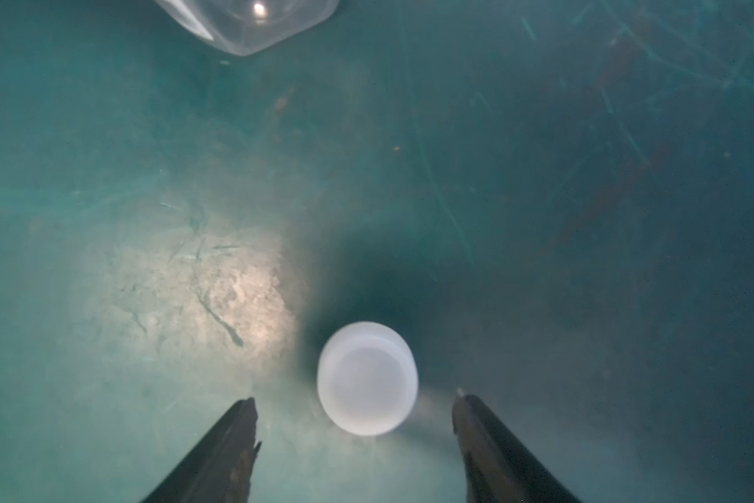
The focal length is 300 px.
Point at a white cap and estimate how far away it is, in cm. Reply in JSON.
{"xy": [365, 367], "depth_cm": 11.5}
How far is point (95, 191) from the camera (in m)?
0.121
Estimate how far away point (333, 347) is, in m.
0.119
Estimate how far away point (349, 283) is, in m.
0.125
